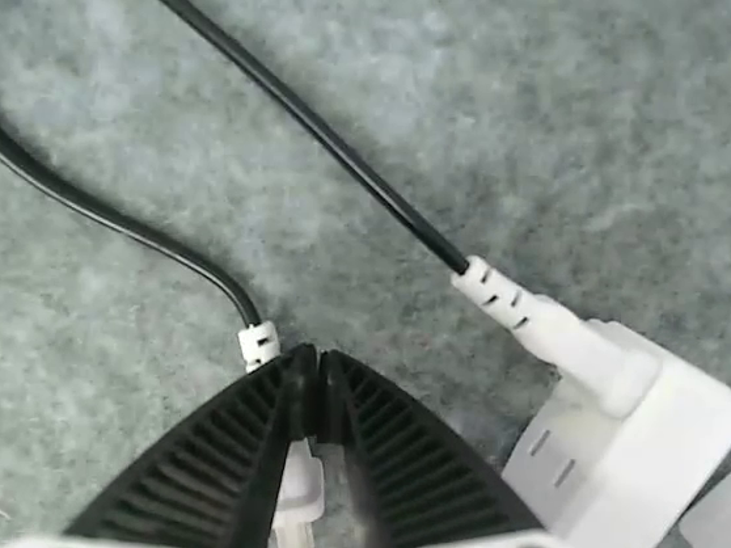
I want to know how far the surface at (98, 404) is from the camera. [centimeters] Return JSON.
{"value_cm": 13.2}

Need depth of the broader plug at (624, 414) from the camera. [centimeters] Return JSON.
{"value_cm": 11.5}

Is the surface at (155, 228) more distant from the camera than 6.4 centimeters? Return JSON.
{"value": true}

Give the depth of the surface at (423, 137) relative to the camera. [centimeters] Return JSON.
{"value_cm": 12.0}

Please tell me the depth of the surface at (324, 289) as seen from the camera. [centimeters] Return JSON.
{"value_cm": 13.0}

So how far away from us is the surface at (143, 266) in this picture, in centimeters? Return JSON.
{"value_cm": 12.4}

